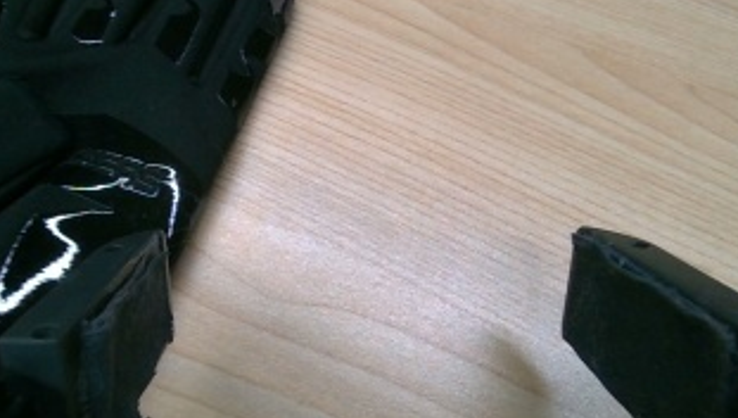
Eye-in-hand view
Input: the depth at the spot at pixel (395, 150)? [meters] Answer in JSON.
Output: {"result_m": 0.141}
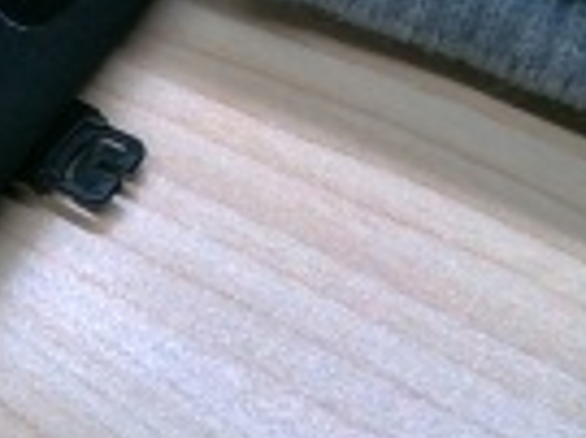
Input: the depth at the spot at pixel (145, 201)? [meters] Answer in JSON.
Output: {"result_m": 0.118}
